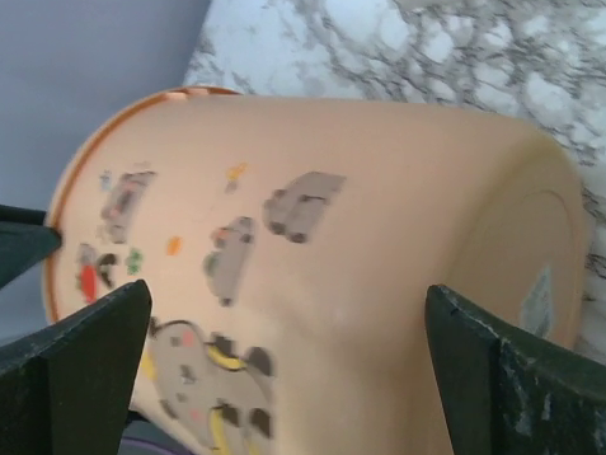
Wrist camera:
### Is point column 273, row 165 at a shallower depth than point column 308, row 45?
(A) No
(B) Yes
B

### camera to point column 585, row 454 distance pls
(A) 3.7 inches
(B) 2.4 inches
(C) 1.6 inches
B

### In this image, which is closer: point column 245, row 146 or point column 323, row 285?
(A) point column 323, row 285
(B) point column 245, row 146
A

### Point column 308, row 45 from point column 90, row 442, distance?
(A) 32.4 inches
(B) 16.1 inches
B

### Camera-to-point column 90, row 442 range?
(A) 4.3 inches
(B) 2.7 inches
A

